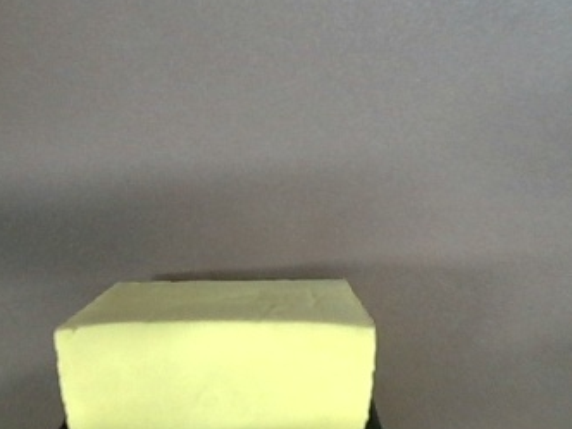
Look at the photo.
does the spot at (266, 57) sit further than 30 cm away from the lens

No.

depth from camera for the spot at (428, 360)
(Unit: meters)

Around 0.194 m.

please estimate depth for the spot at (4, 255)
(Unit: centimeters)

Around 19.9 cm.

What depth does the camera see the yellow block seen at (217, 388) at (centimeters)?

Around 12.5 cm.

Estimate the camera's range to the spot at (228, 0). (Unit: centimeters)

Around 17.6 cm.

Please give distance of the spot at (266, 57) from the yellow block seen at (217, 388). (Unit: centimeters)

Around 9.2 cm.

